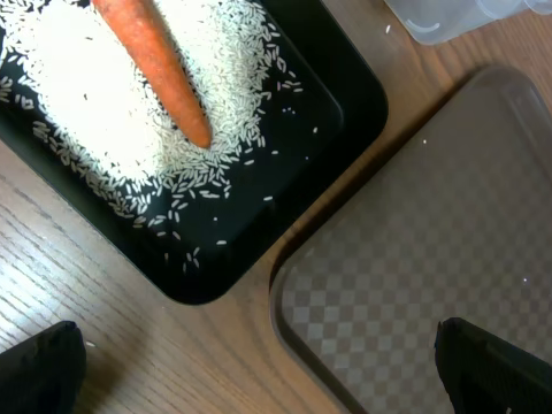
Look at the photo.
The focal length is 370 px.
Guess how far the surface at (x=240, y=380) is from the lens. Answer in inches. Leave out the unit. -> 10.4
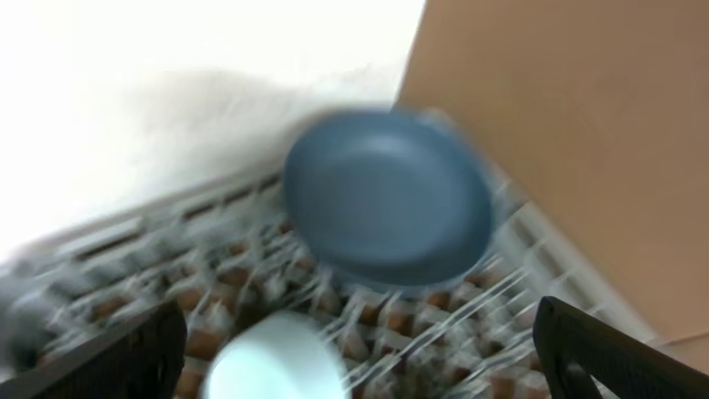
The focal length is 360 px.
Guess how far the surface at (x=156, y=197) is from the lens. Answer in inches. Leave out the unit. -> 15.3
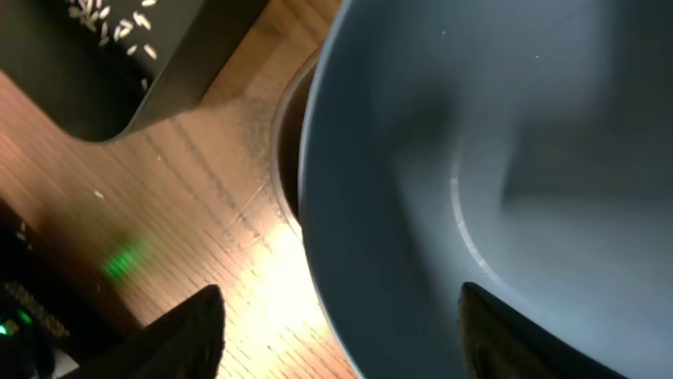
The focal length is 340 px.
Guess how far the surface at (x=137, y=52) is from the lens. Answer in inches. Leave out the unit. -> 5.9
